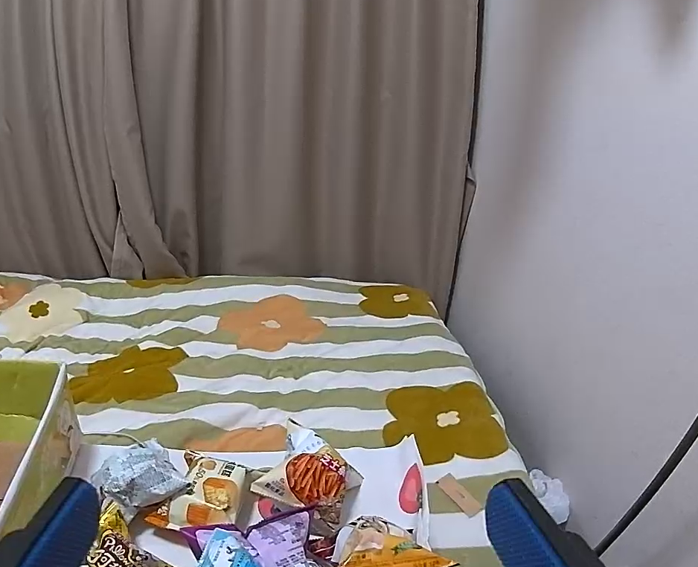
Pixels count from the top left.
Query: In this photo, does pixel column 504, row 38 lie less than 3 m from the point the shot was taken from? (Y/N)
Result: Y.
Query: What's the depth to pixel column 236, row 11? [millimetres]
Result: Approx. 1268 mm.
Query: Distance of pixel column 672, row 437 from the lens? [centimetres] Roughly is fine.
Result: Approx. 68 cm.
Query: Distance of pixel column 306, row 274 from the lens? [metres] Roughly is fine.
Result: Approx. 1.75 m.
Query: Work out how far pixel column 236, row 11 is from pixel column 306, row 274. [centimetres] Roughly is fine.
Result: Approx. 101 cm.
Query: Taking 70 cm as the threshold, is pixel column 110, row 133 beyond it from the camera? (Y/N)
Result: Y.
